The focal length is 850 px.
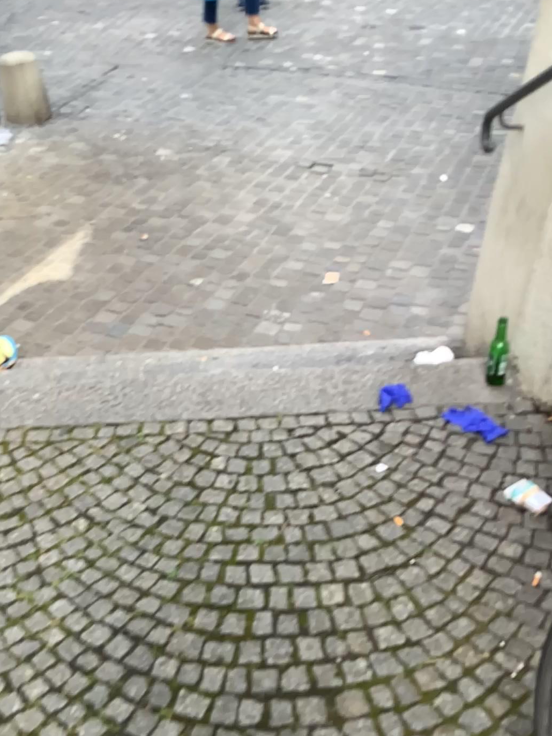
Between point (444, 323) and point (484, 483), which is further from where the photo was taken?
point (444, 323)

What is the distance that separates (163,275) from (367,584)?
2.50 metres

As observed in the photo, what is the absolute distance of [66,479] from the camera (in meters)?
2.27

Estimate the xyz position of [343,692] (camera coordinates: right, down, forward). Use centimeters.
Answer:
(14, 65, 168)

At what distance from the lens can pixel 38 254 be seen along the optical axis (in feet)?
14.1

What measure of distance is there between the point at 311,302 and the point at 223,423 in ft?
5.01

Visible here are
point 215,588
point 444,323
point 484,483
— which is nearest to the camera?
point 215,588

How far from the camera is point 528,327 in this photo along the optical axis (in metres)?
2.48

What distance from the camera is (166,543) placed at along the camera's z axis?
205 centimetres

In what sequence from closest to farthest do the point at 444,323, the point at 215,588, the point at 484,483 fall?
the point at 215,588 < the point at 484,483 < the point at 444,323

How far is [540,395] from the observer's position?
242 centimetres

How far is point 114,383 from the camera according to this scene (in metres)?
2.63

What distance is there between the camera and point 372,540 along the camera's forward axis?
206 centimetres

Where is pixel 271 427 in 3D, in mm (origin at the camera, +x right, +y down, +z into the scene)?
(-13, 173, 2451)

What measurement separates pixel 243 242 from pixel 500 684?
3073 millimetres

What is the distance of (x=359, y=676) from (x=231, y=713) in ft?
0.90

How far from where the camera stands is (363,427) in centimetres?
244

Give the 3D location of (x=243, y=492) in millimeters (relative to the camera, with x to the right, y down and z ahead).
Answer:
(-86, 327, 2222)

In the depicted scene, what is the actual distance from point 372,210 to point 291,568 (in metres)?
3.07

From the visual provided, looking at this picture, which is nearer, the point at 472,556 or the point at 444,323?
the point at 472,556

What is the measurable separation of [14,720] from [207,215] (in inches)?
137

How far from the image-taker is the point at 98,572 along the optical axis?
198 centimetres
